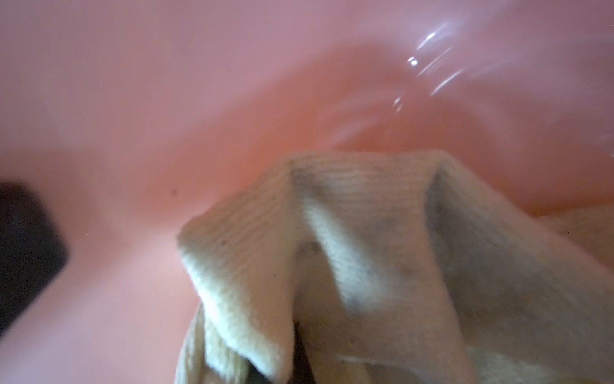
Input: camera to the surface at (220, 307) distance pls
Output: 6.9 centimetres.
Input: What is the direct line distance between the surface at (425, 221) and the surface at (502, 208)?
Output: 1.9 centimetres.
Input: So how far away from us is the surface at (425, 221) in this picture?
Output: 7.3 centimetres.
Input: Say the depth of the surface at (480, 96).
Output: 8.0 centimetres.
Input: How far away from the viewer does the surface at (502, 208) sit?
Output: 7.2 centimetres.
